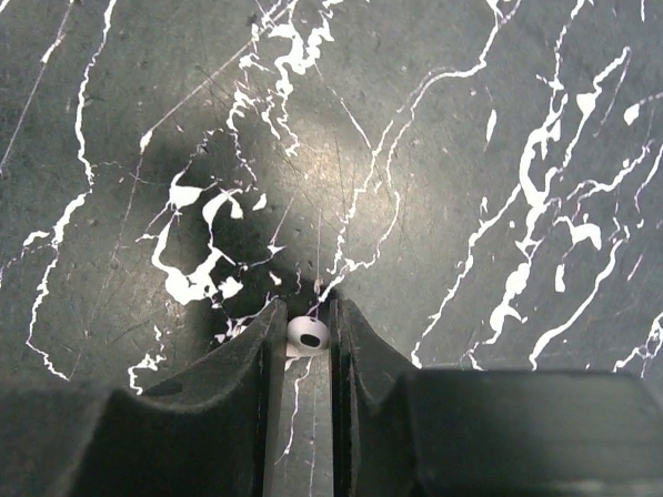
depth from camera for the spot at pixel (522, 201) Roughly 0.164 m from the viewpoint.
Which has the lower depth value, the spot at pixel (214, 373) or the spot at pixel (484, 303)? The spot at pixel (214, 373), by the look of it.
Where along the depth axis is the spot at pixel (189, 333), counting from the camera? Somewhere near 0.149 m.
